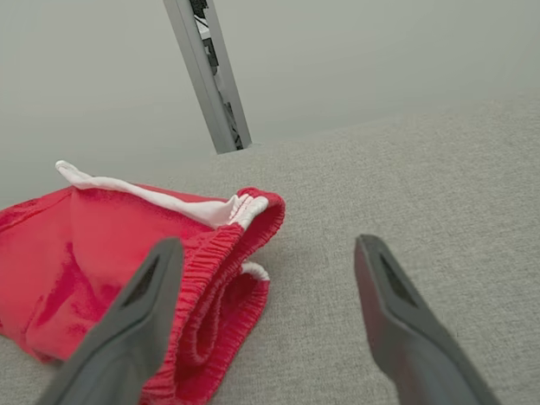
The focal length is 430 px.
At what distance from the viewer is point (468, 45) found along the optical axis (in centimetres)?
64.9

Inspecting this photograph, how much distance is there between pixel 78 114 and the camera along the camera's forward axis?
689 millimetres

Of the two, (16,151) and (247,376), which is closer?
(247,376)

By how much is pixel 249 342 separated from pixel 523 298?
0.134m

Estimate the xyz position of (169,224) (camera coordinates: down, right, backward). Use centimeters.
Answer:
(1.3, -5.9, -25.3)

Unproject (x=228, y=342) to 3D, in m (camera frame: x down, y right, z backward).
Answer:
(0.069, -0.020, -0.216)

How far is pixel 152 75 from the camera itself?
66.2 cm

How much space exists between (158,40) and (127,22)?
1.99 inches

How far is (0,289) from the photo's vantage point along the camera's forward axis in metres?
0.267

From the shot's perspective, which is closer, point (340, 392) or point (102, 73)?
point (340, 392)

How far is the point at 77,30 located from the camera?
61.9 centimetres

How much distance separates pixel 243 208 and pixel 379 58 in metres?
0.532

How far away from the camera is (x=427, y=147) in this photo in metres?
0.352

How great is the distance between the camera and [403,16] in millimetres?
625

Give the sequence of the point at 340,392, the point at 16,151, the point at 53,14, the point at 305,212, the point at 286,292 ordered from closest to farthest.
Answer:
the point at 340,392, the point at 286,292, the point at 305,212, the point at 53,14, the point at 16,151

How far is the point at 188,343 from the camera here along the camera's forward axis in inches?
7.33

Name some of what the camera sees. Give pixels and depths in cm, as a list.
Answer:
- pale post (195, 13): 62.9 cm

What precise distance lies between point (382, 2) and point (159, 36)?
33.6 cm
